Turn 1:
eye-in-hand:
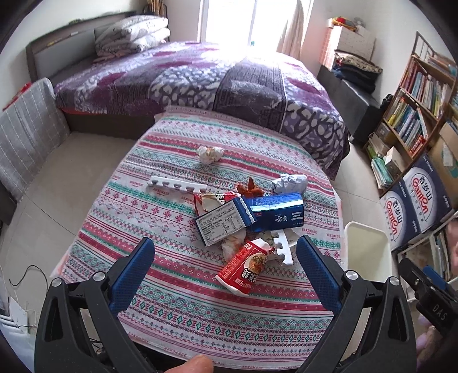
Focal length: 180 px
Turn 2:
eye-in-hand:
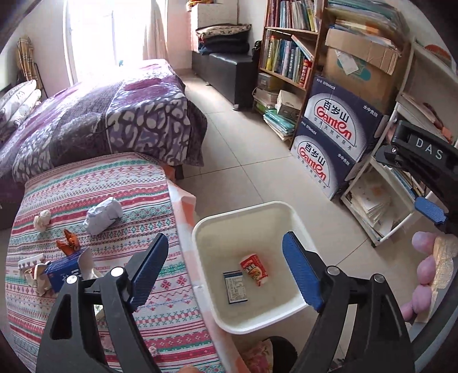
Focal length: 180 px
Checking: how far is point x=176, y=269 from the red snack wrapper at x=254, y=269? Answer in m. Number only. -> 0.287
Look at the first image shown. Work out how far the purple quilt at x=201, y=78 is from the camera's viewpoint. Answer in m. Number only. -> 0.606
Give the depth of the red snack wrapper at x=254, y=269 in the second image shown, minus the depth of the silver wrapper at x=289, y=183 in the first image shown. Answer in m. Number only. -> 0.088
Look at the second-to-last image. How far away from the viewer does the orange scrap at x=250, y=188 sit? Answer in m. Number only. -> 0.403
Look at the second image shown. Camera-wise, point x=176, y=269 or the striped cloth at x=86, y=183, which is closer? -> point x=176, y=269
